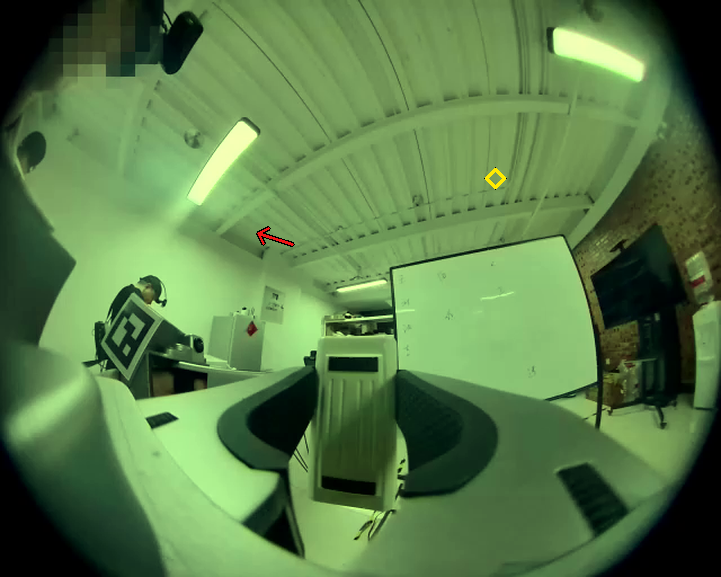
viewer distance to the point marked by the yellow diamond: 4.8 feet
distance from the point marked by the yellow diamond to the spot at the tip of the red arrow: 11.3 feet
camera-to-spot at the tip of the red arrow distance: 8.3 feet
